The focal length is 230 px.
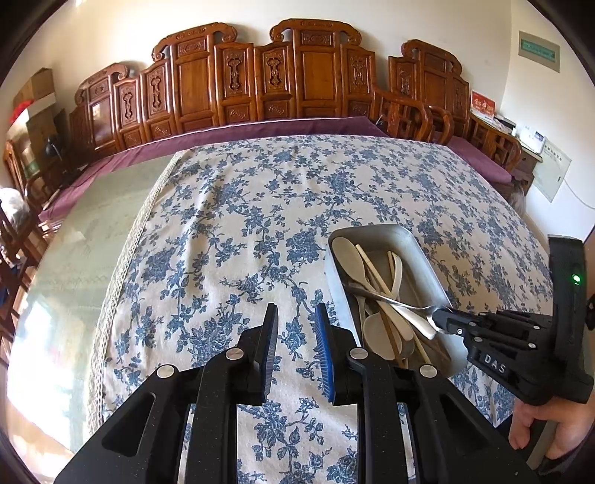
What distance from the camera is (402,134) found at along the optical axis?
0.906 metres

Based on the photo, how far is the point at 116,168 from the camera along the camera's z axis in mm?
858

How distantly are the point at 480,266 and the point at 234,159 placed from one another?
59.7 centimetres

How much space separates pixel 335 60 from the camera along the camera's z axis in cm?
94.6

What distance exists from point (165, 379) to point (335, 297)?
0.223 m

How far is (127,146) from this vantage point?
1.048 meters

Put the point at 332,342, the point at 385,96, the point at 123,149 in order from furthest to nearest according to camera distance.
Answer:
the point at 123,149
the point at 385,96
the point at 332,342

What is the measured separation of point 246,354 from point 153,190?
1.736 feet

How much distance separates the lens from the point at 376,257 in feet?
1.057

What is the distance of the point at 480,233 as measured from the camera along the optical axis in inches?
14.53

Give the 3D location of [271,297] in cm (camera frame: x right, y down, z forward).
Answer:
(-3.2, 5.6, 28.4)

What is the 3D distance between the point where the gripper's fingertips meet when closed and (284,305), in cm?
15.0

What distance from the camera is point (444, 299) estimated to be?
22.1 centimetres

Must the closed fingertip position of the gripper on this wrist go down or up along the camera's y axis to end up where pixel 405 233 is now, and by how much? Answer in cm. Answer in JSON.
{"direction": "up", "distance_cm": 6.2}

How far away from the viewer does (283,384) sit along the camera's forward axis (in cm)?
21.2

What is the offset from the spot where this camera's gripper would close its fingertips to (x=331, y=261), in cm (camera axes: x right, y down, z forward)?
(3.8, -2.6, 12.4)

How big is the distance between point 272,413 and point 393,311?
0.172 metres

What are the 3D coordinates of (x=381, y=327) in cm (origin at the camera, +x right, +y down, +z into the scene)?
(9.2, 8.1, 22.9)

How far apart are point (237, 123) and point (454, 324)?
1344 mm

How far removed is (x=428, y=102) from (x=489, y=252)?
134.4cm

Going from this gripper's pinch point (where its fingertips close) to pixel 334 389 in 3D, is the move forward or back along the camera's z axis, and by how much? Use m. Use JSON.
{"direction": "back", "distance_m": 0.059}

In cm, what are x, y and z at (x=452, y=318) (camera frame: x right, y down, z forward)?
(14.5, 6.1, 17.2)

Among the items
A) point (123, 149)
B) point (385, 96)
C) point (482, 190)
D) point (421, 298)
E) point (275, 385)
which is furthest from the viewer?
point (123, 149)

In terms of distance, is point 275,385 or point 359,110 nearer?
point 275,385

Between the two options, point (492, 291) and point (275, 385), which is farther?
point (492, 291)

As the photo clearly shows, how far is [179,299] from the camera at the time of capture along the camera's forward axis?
0.275 meters

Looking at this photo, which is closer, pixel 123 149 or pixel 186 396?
pixel 186 396
